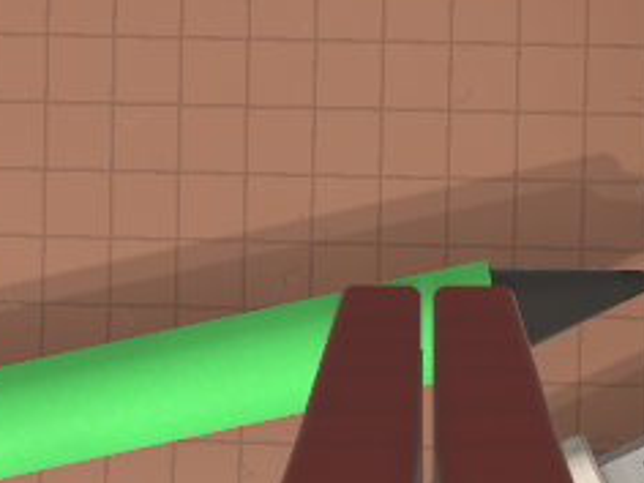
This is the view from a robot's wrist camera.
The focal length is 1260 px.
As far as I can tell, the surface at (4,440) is 16.2 centimeters from the camera.
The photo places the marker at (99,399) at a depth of 16.1 centimeters.
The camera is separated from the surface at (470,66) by 16.5 centimeters.
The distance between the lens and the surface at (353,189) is 16.9 centimeters.
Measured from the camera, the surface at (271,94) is 16.9 centimeters away.
